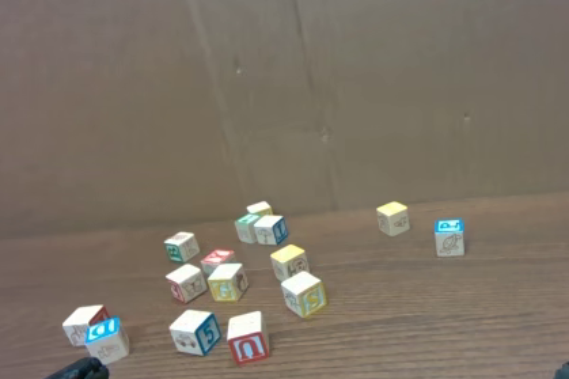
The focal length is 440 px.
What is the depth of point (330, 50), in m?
0.56
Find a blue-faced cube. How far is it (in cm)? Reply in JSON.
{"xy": [448, 227], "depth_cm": 47.7}
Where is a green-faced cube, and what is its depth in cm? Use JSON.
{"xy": [184, 249], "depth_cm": 58.3}
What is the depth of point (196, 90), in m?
0.62
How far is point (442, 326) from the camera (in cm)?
38.3
